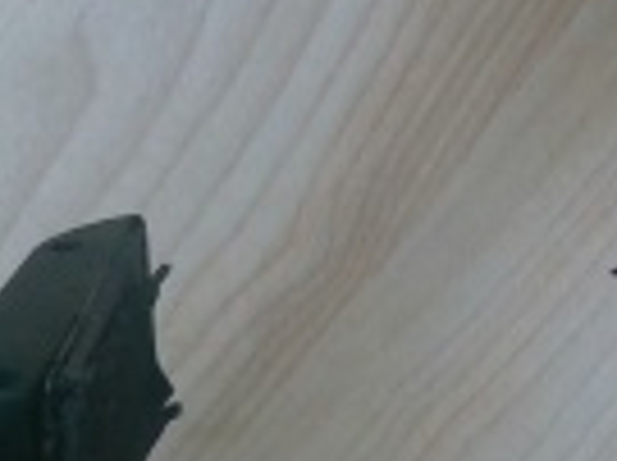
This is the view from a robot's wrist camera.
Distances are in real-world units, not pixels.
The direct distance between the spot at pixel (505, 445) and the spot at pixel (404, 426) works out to 2.1 cm.
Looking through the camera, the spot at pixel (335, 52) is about 21.8 cm away.
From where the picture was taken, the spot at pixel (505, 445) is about 20.4 cm away.
